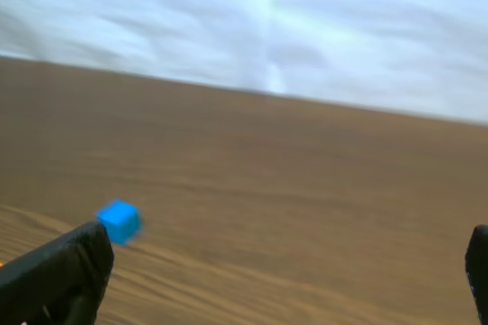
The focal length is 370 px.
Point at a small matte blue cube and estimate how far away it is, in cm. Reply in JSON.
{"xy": [120, 220], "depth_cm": 34.0}
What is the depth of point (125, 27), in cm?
69.4
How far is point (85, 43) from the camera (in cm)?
74.1
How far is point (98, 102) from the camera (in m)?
0.620
